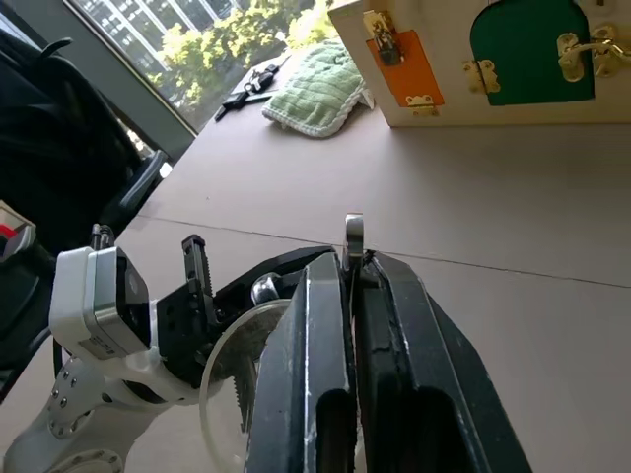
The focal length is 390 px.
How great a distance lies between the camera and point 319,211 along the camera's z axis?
1.262 ft

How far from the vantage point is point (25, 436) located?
23.9 cm

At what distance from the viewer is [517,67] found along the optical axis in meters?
0.262

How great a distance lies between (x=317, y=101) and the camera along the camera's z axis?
1.532 ft

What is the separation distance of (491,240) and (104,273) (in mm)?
229

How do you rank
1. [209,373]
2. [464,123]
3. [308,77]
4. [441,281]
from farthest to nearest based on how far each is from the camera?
[308,77] → [464,123] → [441,281] → [209,373]

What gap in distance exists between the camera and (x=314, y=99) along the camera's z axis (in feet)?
1.562

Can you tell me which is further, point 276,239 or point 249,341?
point 276,239

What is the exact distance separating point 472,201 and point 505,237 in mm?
42

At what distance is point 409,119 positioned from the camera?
14.64 inches

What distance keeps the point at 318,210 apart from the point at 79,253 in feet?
0.785

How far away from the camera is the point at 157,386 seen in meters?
0.204

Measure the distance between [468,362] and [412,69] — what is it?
0.304 meters

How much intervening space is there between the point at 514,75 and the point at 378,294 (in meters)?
0.264

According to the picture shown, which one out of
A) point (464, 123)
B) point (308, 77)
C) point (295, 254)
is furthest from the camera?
point (308, 77)

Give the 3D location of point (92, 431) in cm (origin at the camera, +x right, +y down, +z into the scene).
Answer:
(-12.2, 10.9, 22.8)

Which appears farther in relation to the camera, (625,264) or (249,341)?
(625,264)

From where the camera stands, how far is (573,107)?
0.263 metres

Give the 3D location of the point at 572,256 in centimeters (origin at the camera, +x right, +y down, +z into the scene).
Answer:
(15.5, 0.9, 22.6)

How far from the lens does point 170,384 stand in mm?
204

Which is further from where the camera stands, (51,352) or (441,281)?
(51,352)

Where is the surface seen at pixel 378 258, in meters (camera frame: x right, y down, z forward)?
(0.016, 0.004, 0.085)

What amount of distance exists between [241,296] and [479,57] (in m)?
0.229
